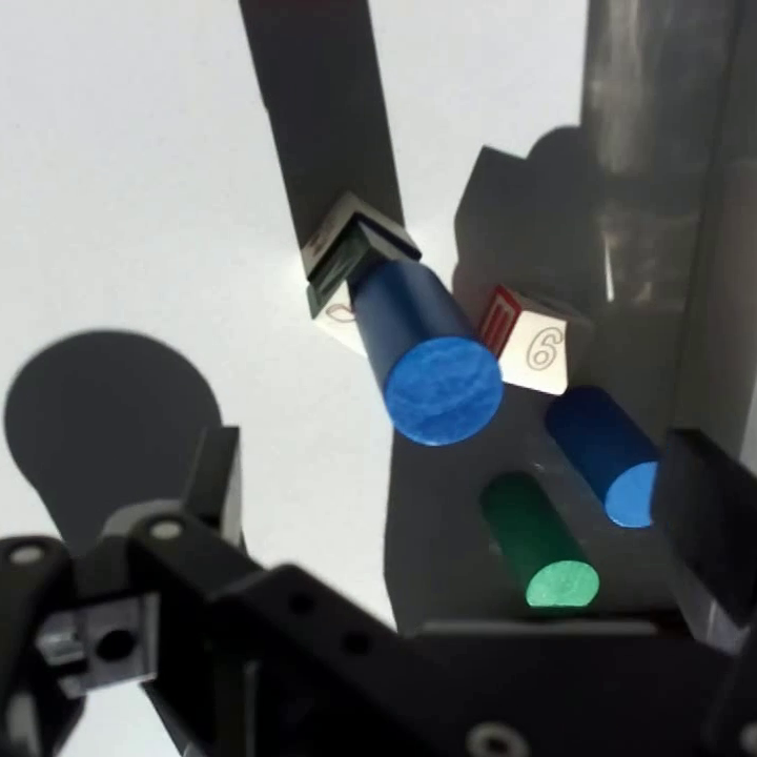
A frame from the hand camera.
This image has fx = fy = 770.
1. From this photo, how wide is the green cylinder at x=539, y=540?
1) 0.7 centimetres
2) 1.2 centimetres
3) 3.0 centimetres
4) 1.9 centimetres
3
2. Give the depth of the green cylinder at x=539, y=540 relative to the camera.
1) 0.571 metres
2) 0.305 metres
2
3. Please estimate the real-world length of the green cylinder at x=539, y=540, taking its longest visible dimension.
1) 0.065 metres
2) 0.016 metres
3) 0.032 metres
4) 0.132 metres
1
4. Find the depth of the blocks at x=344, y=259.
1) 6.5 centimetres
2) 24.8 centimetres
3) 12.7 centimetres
2
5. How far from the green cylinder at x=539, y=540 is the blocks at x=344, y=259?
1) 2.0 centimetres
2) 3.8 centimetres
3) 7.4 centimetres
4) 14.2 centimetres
4
